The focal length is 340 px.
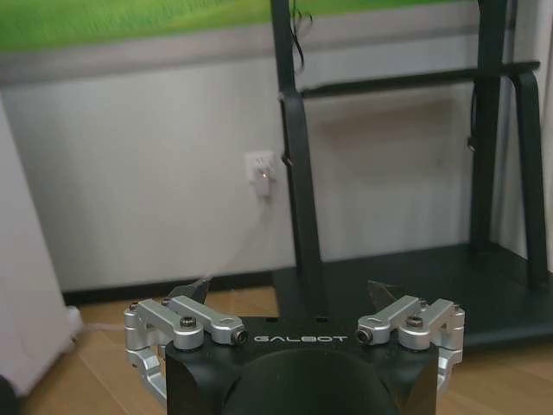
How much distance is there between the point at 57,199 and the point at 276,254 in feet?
2.267

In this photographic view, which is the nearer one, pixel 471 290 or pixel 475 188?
pixel 471 290

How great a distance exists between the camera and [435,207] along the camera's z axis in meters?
1.062

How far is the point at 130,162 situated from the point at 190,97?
10.35 inches

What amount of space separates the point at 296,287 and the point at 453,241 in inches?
22.15

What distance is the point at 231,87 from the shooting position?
3.110 ft

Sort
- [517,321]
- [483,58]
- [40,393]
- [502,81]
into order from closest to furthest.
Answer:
[517,321]
[40,393]
[483,58]
[502,81]

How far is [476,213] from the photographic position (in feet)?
3.158

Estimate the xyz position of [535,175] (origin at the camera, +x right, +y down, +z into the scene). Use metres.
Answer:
(0.592, -0.077, 0.755)

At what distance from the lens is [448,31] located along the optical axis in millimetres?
924

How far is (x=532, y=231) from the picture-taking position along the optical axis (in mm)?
769

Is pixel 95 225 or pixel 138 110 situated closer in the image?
pixel 138 110

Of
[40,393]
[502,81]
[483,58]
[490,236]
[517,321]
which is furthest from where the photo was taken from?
[490,236]

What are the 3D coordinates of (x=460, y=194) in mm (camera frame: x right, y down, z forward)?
(590, -50, 1054)

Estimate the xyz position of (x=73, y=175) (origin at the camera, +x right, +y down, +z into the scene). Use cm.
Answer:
(-59.2, -10.5, 100.3)

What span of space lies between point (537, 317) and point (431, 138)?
1.769ft

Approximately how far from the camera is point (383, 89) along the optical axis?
0.695m

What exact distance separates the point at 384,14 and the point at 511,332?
82.7cm

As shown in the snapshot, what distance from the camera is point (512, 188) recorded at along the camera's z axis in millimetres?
960

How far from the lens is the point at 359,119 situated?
3.218ft

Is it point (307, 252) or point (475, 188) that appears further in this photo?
point (475, 188)

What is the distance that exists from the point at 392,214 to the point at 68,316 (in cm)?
95.7

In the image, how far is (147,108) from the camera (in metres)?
0.957
